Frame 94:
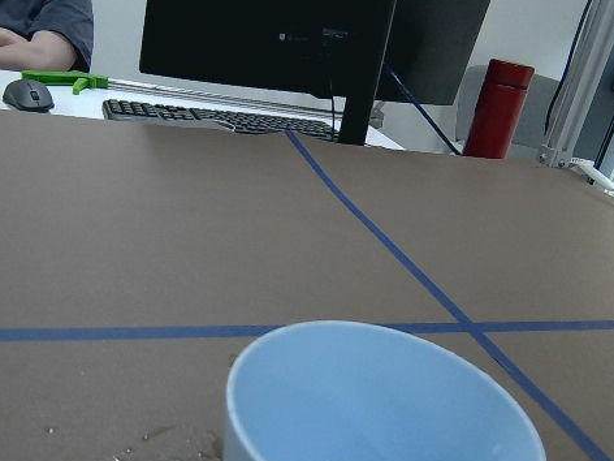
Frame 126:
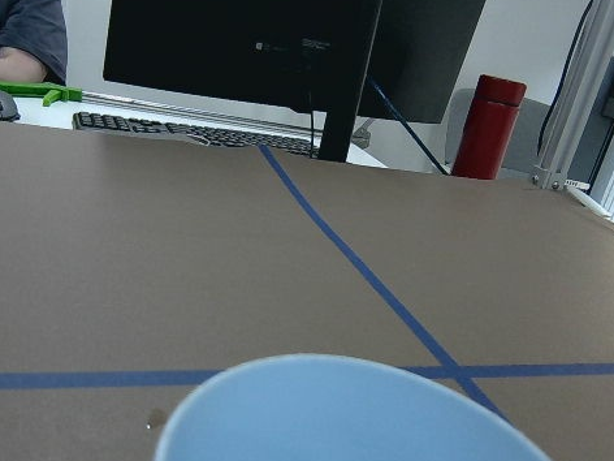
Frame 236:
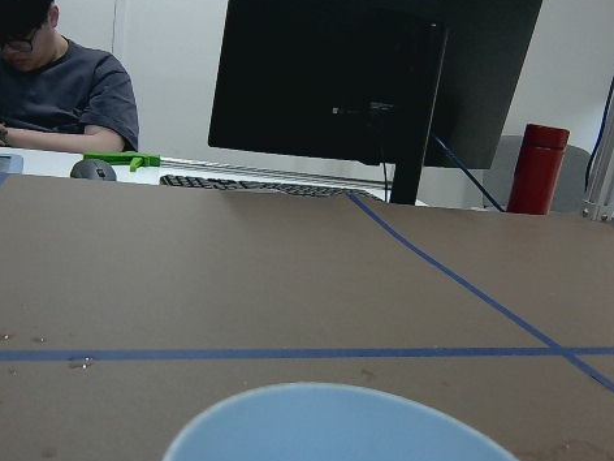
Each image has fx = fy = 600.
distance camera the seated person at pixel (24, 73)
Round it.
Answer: ~148 cm
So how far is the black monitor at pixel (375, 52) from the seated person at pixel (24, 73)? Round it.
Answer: ~102 cm
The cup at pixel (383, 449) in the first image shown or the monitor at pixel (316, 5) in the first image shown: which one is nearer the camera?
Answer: the cup
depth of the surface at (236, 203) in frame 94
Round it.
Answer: ~49 cm
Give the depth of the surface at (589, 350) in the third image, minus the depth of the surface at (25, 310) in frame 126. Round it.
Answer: 14 cm
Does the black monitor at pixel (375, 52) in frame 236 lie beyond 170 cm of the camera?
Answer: no
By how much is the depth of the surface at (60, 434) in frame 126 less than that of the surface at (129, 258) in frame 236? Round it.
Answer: 24 cm
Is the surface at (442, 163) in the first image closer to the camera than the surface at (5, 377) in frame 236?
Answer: no
